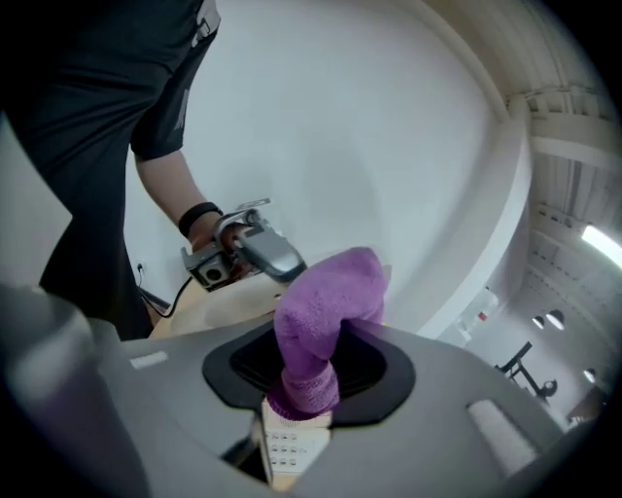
- What distance is there between the point at [377, 170] and the purple cloth seen at [327, 311]? Reply in plain English.
- Going straight from the point at [377, 170] to the purple cloth seen at [327, 311] covers 73.0cm.
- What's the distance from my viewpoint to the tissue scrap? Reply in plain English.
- This photo doesn't show any tissue scrap.
- Estimate depth: the point at [349, 311]. Reply in plain English.
- In this image, the depth of the point at [349, 311] is roughly 8.9cm.
